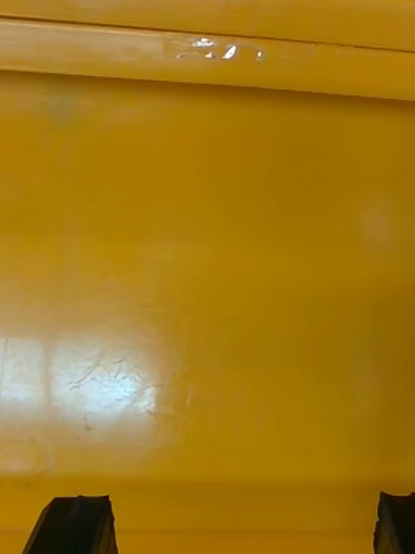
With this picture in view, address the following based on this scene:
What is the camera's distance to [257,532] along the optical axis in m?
0.36

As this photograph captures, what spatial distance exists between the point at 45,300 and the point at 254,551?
19.3 cm

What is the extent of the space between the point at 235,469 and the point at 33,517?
120 mm

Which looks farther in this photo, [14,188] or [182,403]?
[182,403]

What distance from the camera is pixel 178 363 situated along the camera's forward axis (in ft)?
1.00

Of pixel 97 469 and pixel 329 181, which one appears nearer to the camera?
pixel 329 181

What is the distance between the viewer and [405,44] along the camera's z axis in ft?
0.58

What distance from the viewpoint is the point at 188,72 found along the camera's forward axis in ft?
0.59

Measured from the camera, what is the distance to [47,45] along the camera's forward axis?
0.586ft

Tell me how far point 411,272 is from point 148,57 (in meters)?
0.17

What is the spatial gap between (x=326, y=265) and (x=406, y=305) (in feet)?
0.16

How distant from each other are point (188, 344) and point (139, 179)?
0.09 meters

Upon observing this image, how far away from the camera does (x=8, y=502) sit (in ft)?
1.14

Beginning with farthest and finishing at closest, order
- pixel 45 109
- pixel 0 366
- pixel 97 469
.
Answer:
pixel 97 469 → pixel 0 366 → pixel 45 109

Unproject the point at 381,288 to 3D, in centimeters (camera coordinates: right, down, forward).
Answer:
(8.6, 0.6, 28.6)

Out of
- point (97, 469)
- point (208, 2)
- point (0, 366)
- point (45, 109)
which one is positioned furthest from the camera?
point (97, 469)

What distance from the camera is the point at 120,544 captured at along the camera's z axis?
0.35 m

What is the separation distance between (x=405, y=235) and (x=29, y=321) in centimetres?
18.7

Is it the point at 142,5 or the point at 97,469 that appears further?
the point at 97,469

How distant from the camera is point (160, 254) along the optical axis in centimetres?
27.9

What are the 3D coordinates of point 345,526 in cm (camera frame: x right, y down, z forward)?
(8.4, 15.0, 35.9)

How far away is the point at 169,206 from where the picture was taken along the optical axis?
0.879ft

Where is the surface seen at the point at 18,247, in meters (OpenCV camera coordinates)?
(-0.087, -0.014, 0.278)
